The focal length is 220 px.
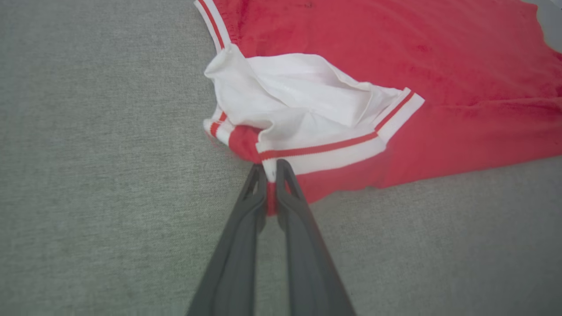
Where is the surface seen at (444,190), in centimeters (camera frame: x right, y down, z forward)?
(12.8, 3.3, 16.6)

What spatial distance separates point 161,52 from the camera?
169mm

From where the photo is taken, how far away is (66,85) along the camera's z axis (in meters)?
0.148

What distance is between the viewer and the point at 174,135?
14.6cm

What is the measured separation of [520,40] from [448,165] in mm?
243

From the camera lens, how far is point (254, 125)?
0.420 ft

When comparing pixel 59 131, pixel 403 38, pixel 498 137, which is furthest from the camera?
pixel 403 38

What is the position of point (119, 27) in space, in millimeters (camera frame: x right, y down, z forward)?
(-136, -102, 174)

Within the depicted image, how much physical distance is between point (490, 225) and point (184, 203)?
232 mm

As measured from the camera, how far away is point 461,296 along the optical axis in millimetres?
148

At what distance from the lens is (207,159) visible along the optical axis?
5.66 inches

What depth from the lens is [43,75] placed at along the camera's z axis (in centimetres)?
14.9

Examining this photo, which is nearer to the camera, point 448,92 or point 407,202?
point 407,202

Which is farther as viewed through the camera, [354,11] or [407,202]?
[354,11]

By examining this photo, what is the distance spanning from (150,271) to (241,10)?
0.691 feet

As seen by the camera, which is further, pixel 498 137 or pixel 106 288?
pixel 498 137

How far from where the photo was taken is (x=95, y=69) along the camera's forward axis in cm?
15.6

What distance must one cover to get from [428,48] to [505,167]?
0.435 ft

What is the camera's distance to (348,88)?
0.161m

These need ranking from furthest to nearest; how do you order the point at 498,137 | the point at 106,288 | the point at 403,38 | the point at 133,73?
1. the point at 403,38
2. the point at 498,137
3. the point at 133,73
4. the point at 106,288

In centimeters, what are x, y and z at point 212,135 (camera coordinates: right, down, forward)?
(-4.8, -0.9, 14.9)

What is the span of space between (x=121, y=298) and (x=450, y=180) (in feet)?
0.780

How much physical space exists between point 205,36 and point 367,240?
0.204 m
